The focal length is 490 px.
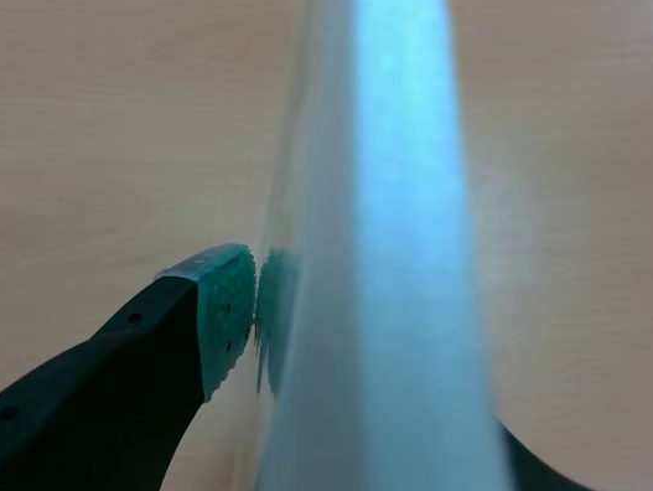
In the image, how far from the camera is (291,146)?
0.222 meters

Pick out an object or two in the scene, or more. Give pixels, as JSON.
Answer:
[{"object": "card", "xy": [387, 267]}]

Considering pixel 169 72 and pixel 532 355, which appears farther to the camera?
pixel 169 72

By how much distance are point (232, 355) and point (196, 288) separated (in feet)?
0.089

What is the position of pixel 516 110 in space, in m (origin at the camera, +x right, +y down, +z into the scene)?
(0.098, -0.070, 0.252)

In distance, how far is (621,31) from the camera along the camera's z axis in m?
0.282

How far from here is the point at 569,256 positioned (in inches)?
8.42

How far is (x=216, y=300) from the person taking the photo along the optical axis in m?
0.105

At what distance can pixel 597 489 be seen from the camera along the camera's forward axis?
17.1 centimetres

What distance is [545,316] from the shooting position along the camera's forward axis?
200 mm

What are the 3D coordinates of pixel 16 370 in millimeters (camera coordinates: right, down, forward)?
(-120, 48, 184)

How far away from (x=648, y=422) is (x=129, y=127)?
0.854 feet

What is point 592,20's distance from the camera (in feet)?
0.940

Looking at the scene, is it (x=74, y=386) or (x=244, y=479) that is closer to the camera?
(x=74, y=386)

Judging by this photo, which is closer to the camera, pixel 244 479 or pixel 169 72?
pixel 244 479

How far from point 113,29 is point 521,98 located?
0.228 metres

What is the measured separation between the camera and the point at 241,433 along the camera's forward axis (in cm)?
17.6

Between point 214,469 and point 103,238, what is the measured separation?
0.358 feet
